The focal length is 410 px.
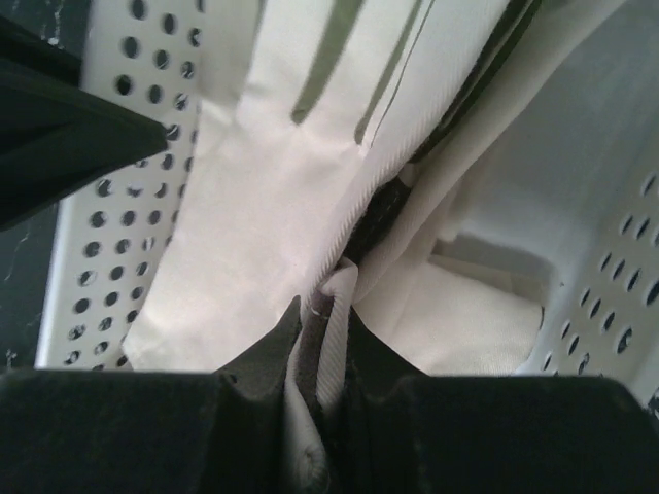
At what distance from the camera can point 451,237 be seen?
0.193 metres

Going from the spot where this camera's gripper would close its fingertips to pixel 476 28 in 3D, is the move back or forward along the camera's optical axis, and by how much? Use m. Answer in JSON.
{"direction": "back", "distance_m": 0.029}

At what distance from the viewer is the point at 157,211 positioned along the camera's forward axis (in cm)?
20.5

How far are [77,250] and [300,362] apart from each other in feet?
0.463

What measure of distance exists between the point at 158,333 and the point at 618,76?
0.806 ft

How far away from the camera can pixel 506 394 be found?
0.106ft

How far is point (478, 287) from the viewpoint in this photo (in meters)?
0.190

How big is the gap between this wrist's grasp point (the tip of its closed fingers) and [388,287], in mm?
46

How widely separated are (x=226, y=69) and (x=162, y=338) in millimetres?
143

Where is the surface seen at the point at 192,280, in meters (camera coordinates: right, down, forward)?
(-0.072, 0.015, 0.211)

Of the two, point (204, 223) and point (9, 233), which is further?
point (9, 233)

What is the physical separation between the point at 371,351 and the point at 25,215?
5.36 inches

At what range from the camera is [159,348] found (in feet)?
0.707

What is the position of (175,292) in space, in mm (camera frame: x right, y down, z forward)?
(-82, 22, 214)

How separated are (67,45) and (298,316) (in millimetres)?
279

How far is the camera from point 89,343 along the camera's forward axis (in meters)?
0.202

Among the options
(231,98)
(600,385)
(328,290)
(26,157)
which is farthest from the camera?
(231,98)

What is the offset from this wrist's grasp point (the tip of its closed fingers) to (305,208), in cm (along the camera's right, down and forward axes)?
(-0.9, -3.9, 3.2)

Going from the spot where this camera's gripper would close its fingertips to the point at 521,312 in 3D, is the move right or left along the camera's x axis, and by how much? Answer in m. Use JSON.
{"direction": "right", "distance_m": 0.091}

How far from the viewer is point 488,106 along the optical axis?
0.157 metres

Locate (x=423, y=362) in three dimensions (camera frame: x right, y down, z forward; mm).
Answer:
(44, 53, 191)

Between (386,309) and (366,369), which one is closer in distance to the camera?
(366,369)

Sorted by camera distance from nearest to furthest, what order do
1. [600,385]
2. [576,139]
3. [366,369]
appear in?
[600,385]
[366,369]
[576,139]

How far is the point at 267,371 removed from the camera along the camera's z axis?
78mm

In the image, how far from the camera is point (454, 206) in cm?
18.9

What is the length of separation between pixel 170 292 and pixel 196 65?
0.381ft
